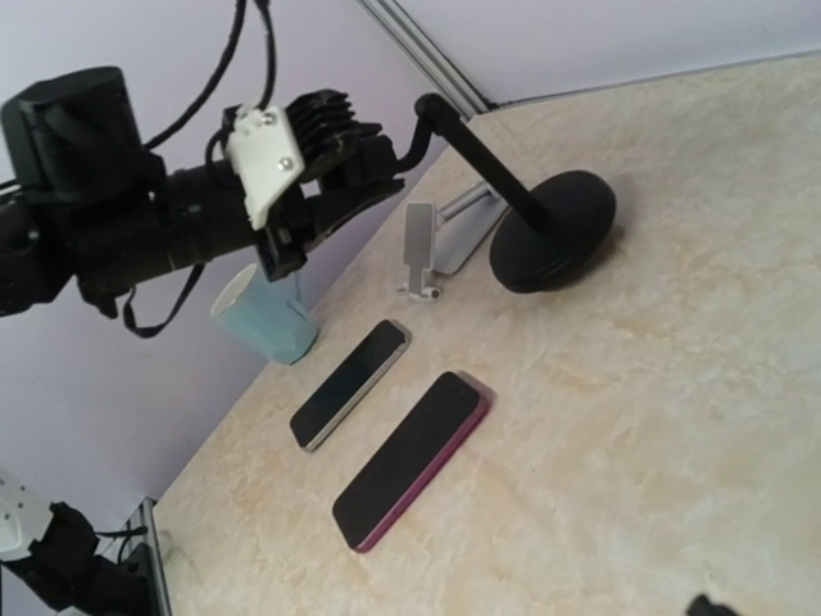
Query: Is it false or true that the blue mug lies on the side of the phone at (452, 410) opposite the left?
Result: false
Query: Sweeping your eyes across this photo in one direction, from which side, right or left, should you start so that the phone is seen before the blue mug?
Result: right
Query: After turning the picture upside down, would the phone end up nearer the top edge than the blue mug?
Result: yes
